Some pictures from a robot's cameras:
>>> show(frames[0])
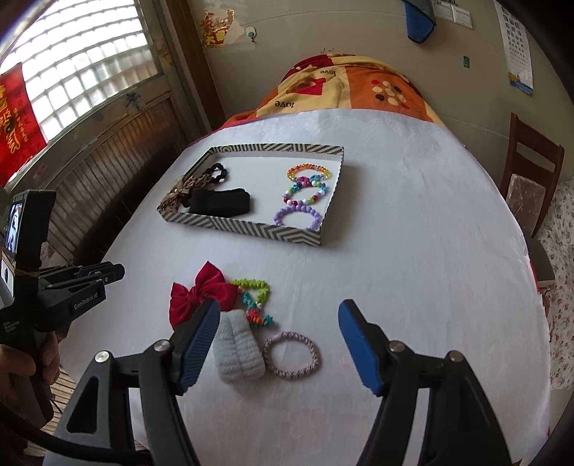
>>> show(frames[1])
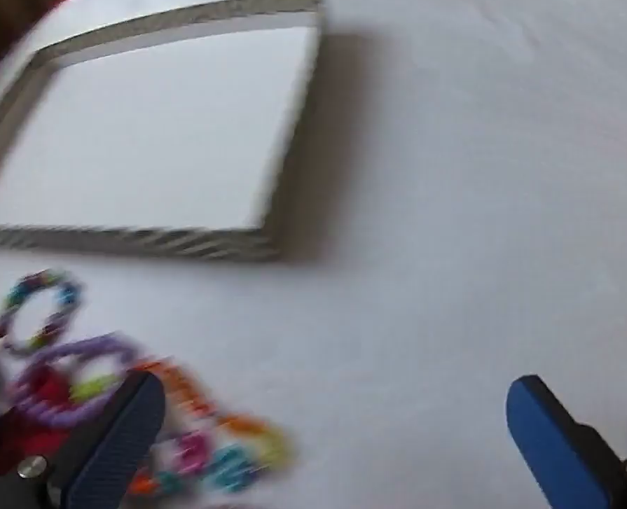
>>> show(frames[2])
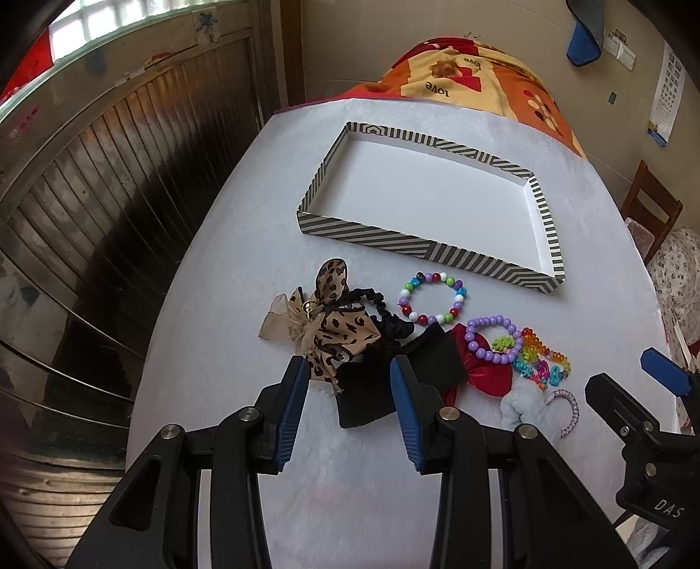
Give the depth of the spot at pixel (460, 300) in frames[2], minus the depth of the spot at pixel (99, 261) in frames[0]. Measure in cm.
-20.3 cm
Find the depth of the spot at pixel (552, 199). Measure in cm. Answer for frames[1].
22.1 cm
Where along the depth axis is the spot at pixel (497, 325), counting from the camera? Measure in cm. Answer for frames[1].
19.3 cm
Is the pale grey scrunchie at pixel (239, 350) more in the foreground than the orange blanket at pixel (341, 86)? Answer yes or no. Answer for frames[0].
Yes
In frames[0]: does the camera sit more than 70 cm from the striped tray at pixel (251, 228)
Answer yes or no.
No
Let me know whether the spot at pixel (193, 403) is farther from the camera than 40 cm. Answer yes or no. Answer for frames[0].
No
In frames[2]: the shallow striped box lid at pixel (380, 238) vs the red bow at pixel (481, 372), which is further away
The shallow striped box lid
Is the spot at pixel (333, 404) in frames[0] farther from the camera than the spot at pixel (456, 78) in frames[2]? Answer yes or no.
No
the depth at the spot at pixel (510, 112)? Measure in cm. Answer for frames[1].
25.8 cm
